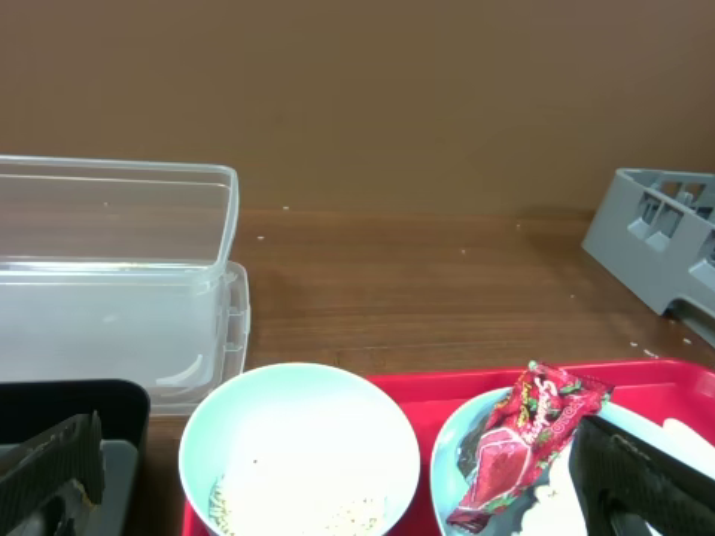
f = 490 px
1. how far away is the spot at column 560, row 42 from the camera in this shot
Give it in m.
0.566
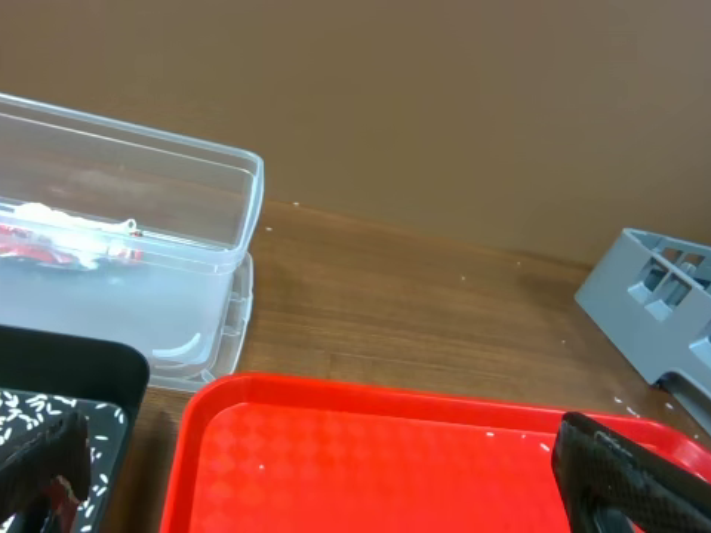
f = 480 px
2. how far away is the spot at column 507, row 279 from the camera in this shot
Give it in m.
0.600
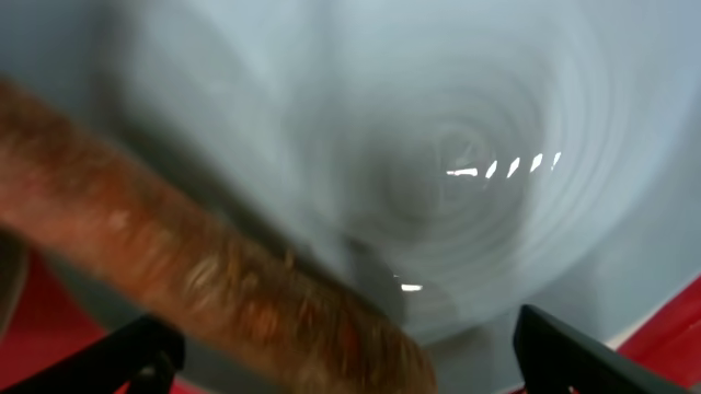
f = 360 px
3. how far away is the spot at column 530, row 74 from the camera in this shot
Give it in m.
0.097
